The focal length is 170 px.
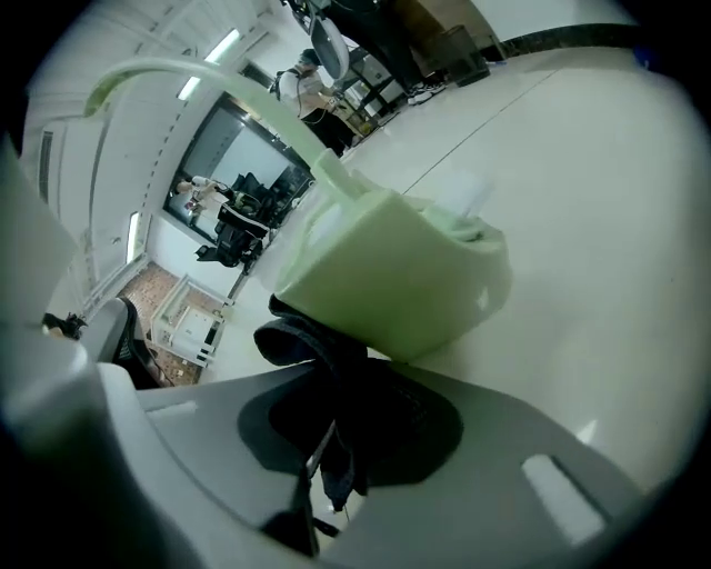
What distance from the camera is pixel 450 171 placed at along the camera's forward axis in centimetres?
20.9

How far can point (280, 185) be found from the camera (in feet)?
9.854

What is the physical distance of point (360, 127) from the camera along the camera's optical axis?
51.44 inches

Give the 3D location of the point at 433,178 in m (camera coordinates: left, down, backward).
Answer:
(-0.122, -0.157, -0.229)

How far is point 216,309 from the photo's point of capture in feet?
11.466

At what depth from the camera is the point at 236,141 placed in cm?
225.3

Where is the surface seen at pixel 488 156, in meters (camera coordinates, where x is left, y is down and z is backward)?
(-0.183, -0.169, -0.166)

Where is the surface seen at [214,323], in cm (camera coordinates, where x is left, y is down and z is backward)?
(314.8, 103.3, -300.1)

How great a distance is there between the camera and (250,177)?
2243 millimetres

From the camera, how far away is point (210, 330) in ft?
9.269

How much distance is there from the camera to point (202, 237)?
300.1 cm

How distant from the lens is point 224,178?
8.469ft
